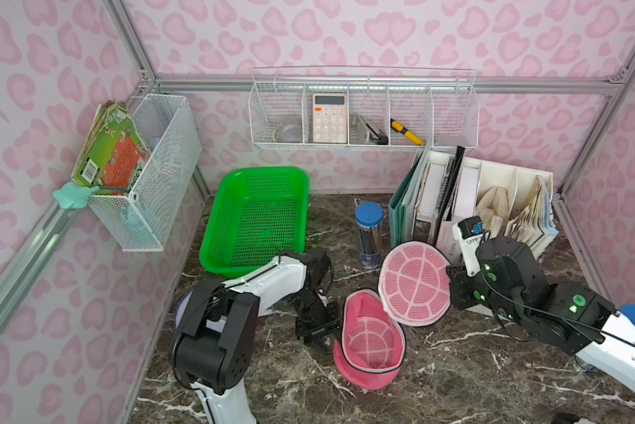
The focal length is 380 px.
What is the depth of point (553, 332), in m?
0.463
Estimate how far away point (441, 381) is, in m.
0.854
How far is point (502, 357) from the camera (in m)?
0.886
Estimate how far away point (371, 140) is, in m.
0.928
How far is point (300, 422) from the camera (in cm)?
80.4
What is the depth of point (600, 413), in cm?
80.8
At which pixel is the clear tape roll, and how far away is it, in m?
(287, 133), 0.945 m
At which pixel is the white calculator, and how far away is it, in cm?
(329, 112), 96.1 cm
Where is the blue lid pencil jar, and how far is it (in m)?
(368, 215), 0.906 m
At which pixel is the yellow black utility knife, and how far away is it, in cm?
(395, 125), 100.6 cm
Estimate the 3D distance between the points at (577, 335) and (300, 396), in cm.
60.7
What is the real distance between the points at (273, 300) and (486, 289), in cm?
33.4
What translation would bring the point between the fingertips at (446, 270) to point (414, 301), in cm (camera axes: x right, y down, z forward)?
-5.6, 6.8, 4.4
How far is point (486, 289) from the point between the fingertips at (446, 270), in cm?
14.6
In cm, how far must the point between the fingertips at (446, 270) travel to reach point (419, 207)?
18.3
